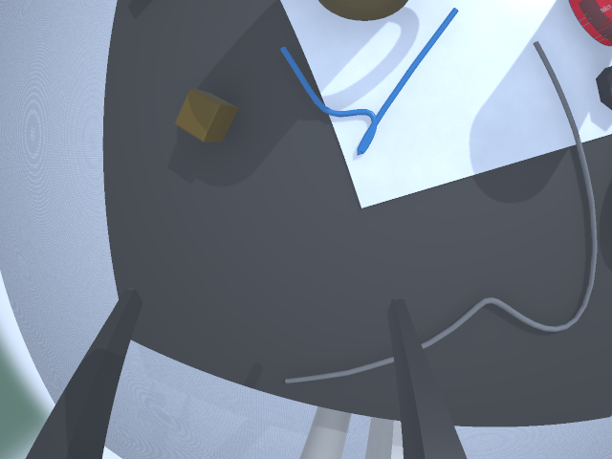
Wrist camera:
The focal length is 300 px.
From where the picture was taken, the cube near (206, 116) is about 195mm away.
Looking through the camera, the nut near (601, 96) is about 135mm away.
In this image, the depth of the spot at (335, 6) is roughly 163mm.
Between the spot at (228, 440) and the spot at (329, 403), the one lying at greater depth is the spot at (228, 440).
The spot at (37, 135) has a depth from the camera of 1586mm.
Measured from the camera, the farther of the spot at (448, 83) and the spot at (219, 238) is the spot at (219, 238).
